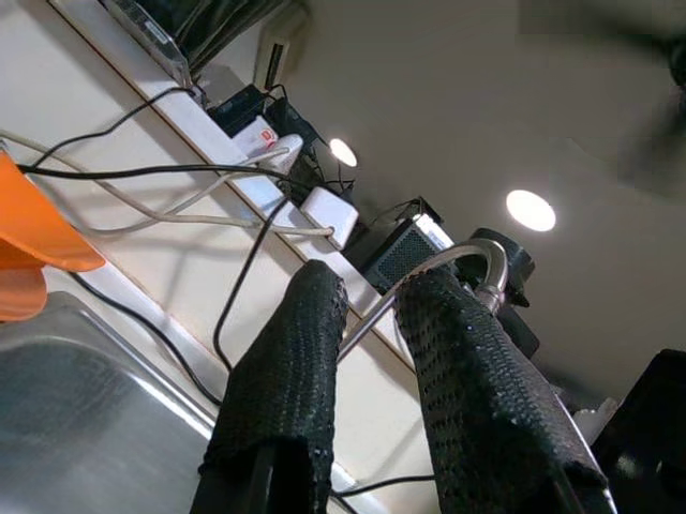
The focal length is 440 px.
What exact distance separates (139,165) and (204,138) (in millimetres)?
83

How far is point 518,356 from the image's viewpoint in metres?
0.07

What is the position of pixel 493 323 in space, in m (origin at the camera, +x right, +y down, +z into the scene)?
(0.027, 0.013, 0.077)

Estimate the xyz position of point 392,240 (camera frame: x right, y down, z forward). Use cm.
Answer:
(8.6, -2.0, 70.8)

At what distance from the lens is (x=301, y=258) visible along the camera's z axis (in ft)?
1.85

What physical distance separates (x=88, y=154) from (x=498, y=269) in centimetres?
46.3

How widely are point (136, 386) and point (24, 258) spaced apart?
195 mm

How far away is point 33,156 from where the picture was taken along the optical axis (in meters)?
0.47

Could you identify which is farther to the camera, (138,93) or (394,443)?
(394,443)

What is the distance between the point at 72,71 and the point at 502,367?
58.8 centimetres

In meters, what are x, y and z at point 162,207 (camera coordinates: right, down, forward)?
(-0.214, -0.054, 0.513)

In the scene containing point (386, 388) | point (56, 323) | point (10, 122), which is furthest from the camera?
point (386, 388)

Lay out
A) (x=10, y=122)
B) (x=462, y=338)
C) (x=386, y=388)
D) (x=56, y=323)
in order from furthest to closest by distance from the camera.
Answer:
(x=386, y=388) → (x=10, y=122) → (x=56, y=323) → (x=462, y=338)

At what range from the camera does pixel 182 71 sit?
19.25 inches

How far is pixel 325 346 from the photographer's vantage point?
0.07 m

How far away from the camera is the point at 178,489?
1.408 feet

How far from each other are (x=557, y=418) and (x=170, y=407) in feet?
1.46

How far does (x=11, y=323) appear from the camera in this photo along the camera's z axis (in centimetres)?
29.5

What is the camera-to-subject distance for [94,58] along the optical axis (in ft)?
1.64

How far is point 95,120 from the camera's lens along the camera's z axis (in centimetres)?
49.5

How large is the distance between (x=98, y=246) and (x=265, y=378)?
522mm

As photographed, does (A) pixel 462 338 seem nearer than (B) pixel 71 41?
Yes
